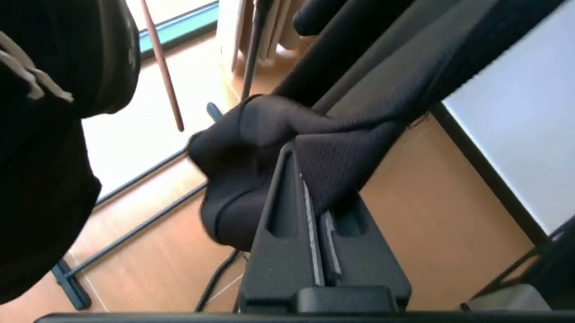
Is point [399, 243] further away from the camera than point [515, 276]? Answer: Yes
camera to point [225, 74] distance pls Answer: 1.38 meters
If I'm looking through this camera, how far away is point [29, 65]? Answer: 0.32 meters
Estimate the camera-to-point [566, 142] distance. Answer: 1.12 meters
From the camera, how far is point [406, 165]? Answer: 1.45 meters
